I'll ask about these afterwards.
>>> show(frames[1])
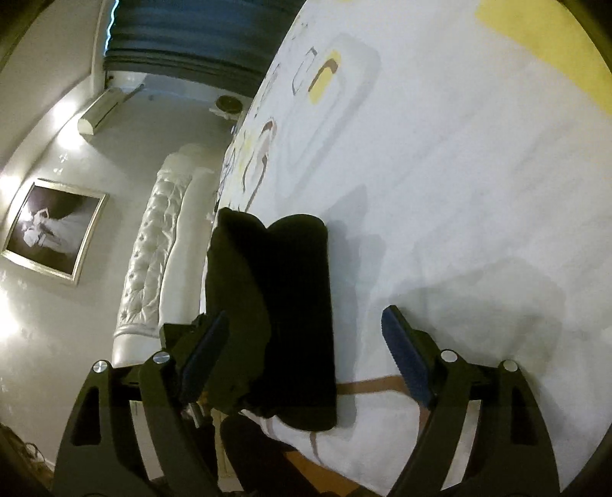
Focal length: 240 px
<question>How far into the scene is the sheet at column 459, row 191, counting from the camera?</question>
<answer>about 3.3 in</answer>
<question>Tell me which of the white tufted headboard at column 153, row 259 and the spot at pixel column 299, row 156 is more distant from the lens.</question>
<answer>the white tufted headboard at column 153, row 259</answer>
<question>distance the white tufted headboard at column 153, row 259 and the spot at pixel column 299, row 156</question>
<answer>about 57.9 in</answer>
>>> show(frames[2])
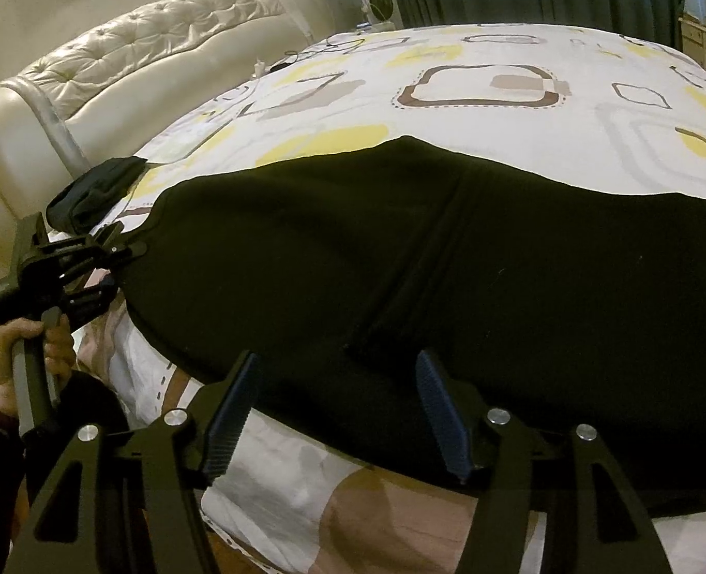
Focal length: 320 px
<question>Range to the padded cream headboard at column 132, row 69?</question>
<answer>about 27.6 in</answer>
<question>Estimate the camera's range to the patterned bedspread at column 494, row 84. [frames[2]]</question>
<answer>about 15.1 in</answer>
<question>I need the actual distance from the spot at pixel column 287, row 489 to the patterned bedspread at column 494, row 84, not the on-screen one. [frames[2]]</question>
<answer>about 21.3 in</answer>
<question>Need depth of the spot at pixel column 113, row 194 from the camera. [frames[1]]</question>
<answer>about 62.4 in</answer>
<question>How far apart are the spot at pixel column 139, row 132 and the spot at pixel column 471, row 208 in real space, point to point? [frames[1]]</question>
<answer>about 119.1 in</answer>
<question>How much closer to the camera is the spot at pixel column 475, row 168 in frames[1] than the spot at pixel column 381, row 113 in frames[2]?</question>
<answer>12.3 in</answer>
